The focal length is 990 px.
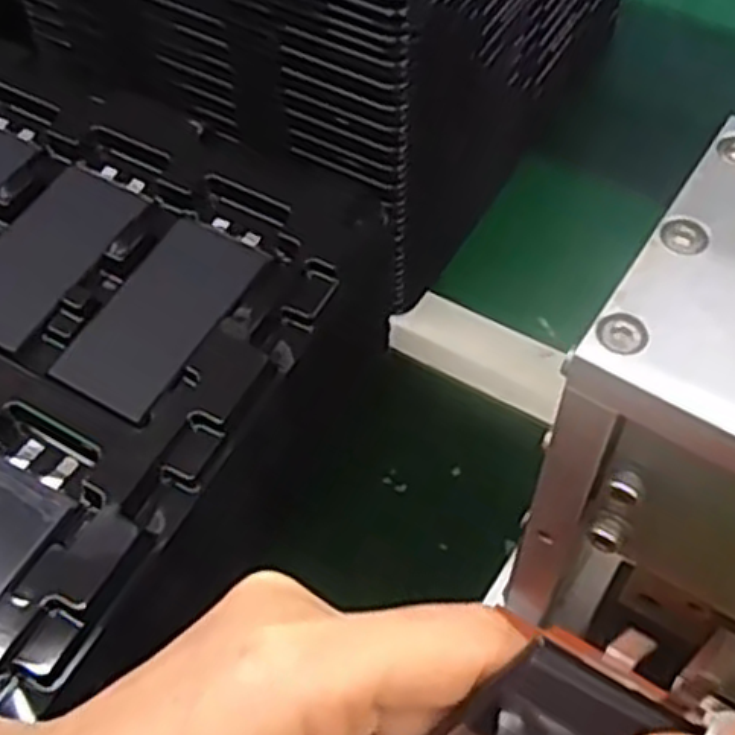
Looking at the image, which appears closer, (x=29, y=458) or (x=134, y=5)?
(x=29, y=458)

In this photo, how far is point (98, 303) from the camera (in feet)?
1.219

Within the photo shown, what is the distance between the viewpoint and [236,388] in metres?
0.341

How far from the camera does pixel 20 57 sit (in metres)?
0.448

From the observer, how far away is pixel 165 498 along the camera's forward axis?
13.16 inches

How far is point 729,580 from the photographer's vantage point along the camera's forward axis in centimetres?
23.2

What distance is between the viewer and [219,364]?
348mm

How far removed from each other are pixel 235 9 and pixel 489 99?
14.4 cm

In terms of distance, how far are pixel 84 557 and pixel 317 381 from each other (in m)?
0.117

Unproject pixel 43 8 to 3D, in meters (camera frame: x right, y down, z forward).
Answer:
(-0.158, -0.175, 0.471)

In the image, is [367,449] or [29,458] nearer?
[29,458]

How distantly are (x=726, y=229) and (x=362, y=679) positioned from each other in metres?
0.119

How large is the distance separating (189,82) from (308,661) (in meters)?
0.322

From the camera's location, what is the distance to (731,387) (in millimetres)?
192

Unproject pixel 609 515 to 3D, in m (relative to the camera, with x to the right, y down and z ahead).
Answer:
(0.058, 0.035, 0.242)

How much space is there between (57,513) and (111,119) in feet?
0.610

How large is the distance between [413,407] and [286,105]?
15.4 cm

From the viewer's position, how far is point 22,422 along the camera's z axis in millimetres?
344

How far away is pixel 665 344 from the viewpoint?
0.648 ft

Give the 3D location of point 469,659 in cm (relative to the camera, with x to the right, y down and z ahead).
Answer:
(2.0, 5.7, 19.7)
